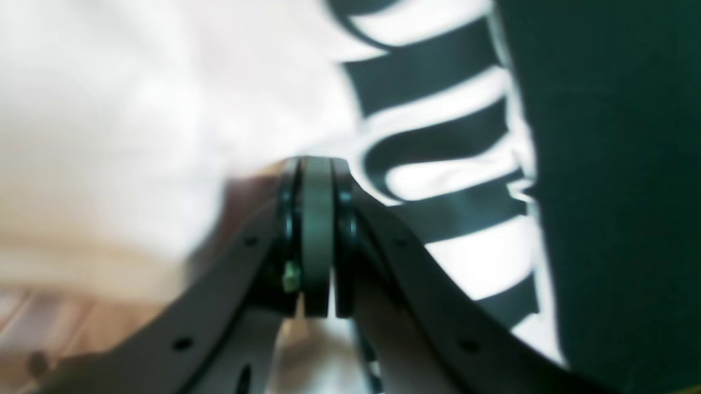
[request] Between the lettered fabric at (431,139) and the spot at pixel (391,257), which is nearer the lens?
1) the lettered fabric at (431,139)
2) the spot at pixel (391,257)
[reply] 2
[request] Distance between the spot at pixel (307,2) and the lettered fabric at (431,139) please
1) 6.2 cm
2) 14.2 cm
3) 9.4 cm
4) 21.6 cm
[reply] 1
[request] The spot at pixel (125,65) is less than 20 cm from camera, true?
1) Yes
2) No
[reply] 1
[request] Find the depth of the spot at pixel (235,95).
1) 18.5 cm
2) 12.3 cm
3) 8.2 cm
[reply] 2
